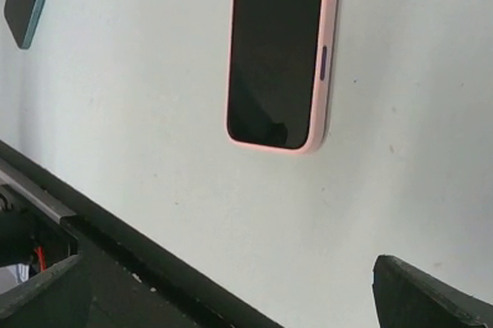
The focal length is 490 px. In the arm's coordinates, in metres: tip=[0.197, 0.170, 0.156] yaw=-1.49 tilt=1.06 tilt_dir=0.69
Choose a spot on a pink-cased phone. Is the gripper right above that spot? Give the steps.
Pink-cased phone: at (328, 10)
Where the gripper would land: (429, 221)
Error right in the picture ≈ -0.053 m
Error up in the picture ≈ 0.113 m
Picture right, in the arm's axes = (cos(yaw), sin(yaw)) = (cos(-1.49), sin(-1.49)) = (0.081, -0.997)
Picture up, in the arm's axes = (-sin(yaw), cos(yaw)) = (0.997, 0.081)
Move = error right * picture right + error up * picture up = -0.053 * (0.081, -0.997) + 0.113 * (0.997, 0.081) = (0.108, 0.062) m
Target = tip + move = (0.197, 0.170) + (0.108, 0.062) = (0.305, 0.232) m
Length of the move = sqrt(0.108^2 + 0.062^2) = 0.125 m
Lined up (within 0.02 m)? 0.125 >= 0.02, so no
